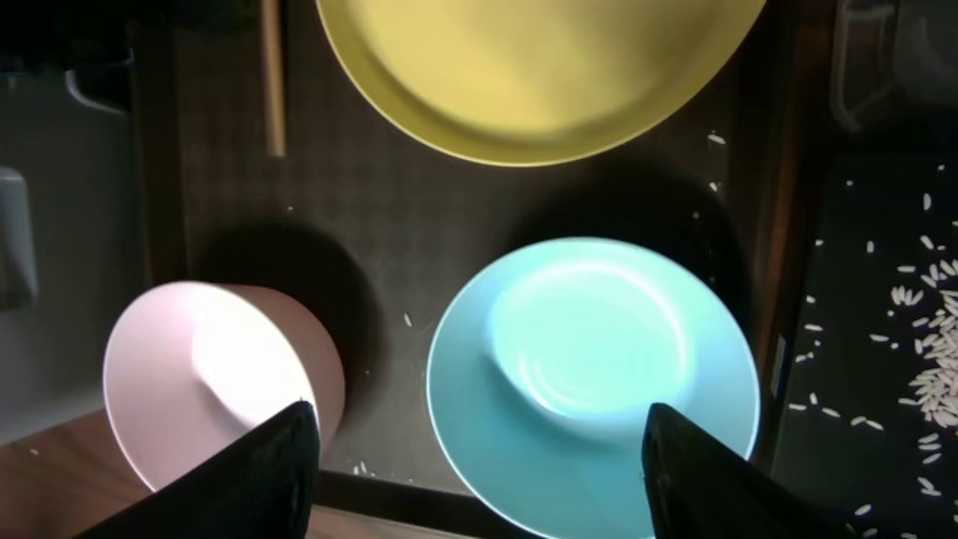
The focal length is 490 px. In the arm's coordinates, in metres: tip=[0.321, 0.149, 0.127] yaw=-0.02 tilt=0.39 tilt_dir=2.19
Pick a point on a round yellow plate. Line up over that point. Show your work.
Round yellow plate: pixel (524, 83)
Where the gripper would land: (544, 311)
Gap right in the image ≈ -0.011 m
Gap up in the image ≈ 0.100 m
Image right, in the arm's axes = (cos(yaw), sin(yaw)) = (cos(-0.02), sin(-0.02)) = (1.000, -0.020)
Image up, in the arm's axes = (-sin(yaw), cos(yaw)) = (0.020, 1.000)
Move = gap right · image right + gap up · image up = -0.011 · (1.000, -0.020) + 0.100 · (0.020, 1.000) = (-0.009, 0.100) m
New position = tip + move = (0.321, 0.149) + (-0.009, 0.100) = (0.312, 0.249) m
Distance to move = √((-0.009)² + 0.100²) = 0.100 m
Already lined up (within 0.02 m)? 0.100 ≥ 0.02, so no
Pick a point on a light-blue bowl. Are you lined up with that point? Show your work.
Light-blue bowl: pixel (587, 334)
Where the gripper would land: (544, 311)
Gap right in the image ≈ 0.019 m
Gap up in the image ≈ -0.010 m
Image right, in the arm's axes = (cos(yaw), sin(yaw)) = (cos(-0.02), sin(-0.02)) = (1.000, -0.020)
Image up, in the arm's axes = (-sin(yaw), cos(yaw)) = (0.020, 1.000)
Move = gap right · image right + gap up · image up = 0.019 · (1.000, -0.020) + (-0.010) · (0.020, 1.000) = (0.019, -0.010) m
New position = tip + move = (0.321, 0.149) + (0.019, -0.010) = (0.340, 0.139) m
Distance to move = √(0.019² + (-0.010)²) = 0.021 m
Lined up (within 0.02 m)? 0.021 ≥ 0.02, so no
